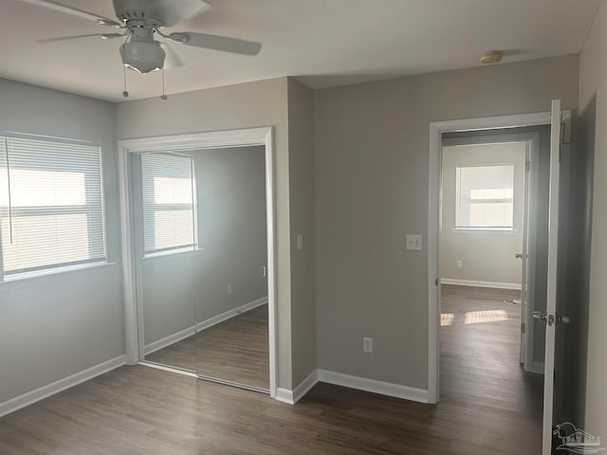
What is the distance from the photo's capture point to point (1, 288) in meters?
3.00

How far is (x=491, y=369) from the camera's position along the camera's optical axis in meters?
3.70

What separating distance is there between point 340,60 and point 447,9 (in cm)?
84

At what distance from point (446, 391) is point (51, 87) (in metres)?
3.92

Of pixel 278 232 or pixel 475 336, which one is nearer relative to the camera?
pixel 278 232

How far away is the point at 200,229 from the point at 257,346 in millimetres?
1130

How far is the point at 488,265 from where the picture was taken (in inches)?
272

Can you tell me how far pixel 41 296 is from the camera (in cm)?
324

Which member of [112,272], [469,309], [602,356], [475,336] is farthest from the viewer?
[469,309]

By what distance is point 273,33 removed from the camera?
2.22 m

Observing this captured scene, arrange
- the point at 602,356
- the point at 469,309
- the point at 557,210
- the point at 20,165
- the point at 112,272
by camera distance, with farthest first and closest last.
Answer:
the point at 469,309 > the point at 112,272 > the point at 20,165 > the point at 557,210 > the point at 602,356

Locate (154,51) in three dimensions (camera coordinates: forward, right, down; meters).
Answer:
(1.69, -0.61, -0.71)

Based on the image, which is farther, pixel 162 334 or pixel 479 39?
pixel 162 334

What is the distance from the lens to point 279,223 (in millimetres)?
3123

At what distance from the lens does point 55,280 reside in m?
3.34

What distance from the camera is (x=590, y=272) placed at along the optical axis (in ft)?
6.91

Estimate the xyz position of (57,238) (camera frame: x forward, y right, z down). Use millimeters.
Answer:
(3375, -1993, 88)

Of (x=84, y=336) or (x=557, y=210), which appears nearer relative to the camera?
(x=557, y=210)

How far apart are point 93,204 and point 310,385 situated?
243 centimetres

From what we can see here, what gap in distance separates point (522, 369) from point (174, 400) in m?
2.97

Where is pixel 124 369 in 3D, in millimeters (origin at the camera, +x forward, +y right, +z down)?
(3822, -1640, 1300)

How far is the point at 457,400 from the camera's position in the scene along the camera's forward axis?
124 inches

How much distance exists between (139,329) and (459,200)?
5504 millimetres
